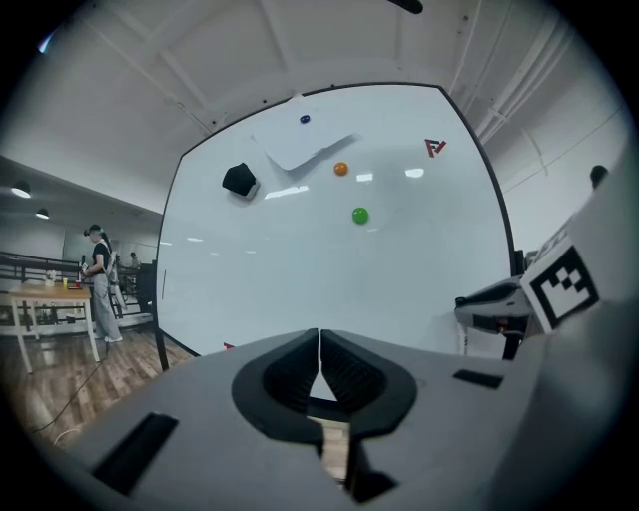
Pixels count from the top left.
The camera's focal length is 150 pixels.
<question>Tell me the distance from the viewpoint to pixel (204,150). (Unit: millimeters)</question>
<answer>493 mm</answer>
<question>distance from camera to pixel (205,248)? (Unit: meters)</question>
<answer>0.398 m</answer>
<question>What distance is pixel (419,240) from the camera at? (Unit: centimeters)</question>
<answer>25.2 cm</answer>
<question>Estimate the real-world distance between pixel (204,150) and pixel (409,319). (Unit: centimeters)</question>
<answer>93.3 cm</answer>
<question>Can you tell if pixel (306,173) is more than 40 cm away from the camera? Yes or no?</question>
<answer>No</answer>
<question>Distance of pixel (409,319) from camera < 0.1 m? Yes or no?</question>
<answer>No</answer>
